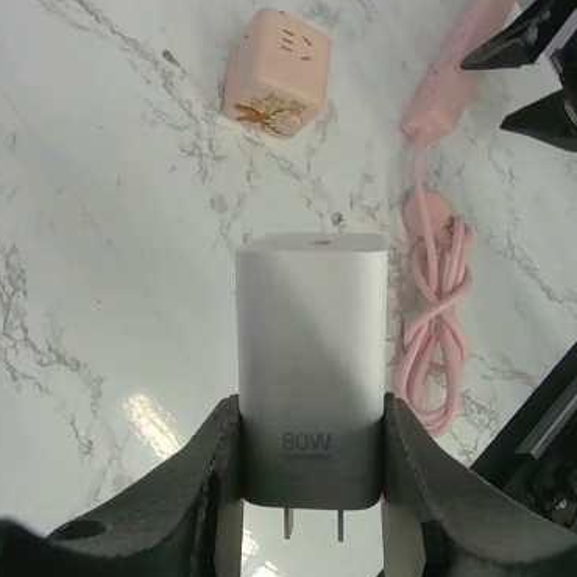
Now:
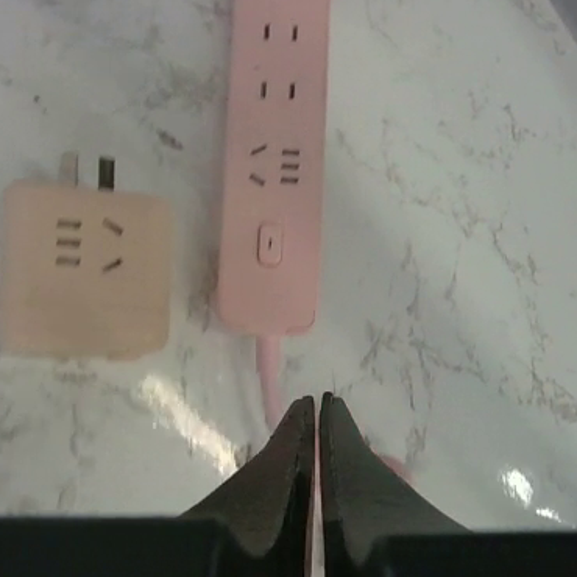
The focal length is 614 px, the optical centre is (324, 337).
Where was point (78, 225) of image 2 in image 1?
[292, 34]
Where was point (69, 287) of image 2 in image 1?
[285, 60]
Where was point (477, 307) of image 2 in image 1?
[476, 186]
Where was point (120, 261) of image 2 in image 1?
[309, 57]
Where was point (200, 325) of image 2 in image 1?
[320, 138]
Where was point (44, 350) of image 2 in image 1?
[270, 86]
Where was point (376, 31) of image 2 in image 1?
[428, 15]
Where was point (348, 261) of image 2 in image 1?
[403, 133]
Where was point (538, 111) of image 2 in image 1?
[520, 87]
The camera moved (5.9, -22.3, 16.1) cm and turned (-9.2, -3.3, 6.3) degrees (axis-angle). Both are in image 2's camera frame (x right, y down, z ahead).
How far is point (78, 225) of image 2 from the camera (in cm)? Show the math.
In image 1: (292, 34)
Lens distortion: small
Without the rotation = (292, 34) rotated by (9.2, 3.3, -6.3) degrees = (284, -95)
Disparity in y = -95 − 225 = -320 px
Pixels from centre = -95 − 337 = -432 px
Depth = (focal length × move down − pixels from centre × move ahead) / disparity = (614 × (-22.3) − (-432) × 16.1) / (-320) = (-13692.2 − (-6955.2)) / (-320) = -6737 / (-320) = 21.1 cm
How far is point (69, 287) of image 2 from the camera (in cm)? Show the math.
In image 1: (285, 60)
Lens distortion: small
Without the rotation = (285, 60) rotated by (9.2, 3.3, -6.3) degrees = (280, -63)
Disparity in y = -63 − 287 = -350 px
Pixels from centre = -63 − 337 = -400 px
Depth = (focal length × move down − pixels from centre × move ahead) / disparity = (614 × (-22.3) − (-400) × 16.1) / (-350) = (-13692.2 − (-6440)) / (-350) = -7252.2 / (-350) = 20.7 cm
